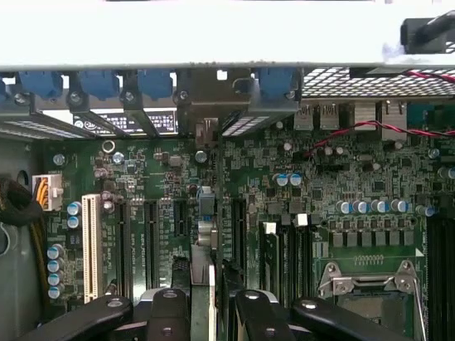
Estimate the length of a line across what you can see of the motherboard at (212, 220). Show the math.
Physical span ≈ 27.0 cm
Opposite edges: (56, 210), (429, 236)
Span in pixels = √((429 − 56)² + (236 − 210)²) = 374 px
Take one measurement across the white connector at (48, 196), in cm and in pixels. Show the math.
Physical span ≈ 2.3 cm
Opposite edges: (48, 174), (48, 210)
Span in pixels = 210 − 174 = 36 px
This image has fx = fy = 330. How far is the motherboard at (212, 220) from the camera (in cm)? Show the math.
Distance = focal length × physical span / span in pixels = 330 × 27.0 / 374 = 23.8 cm
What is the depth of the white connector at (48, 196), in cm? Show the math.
Distance = focal length × physical span / span in pixels = 330 × 2.3 / 36 = 21.1 cm
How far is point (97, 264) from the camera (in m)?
0.219
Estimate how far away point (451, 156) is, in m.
0.237
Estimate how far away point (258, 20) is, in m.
0.082
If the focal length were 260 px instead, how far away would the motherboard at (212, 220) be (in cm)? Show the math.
Distance = focal length × physical span / span in pixels = 260 × 27.0 / 374 = 18.8 cm
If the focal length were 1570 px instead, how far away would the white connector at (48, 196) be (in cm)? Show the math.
Distance = focal length × physical span / span in pixels = 1570 × 2.3 / 36 = 100.3 cm
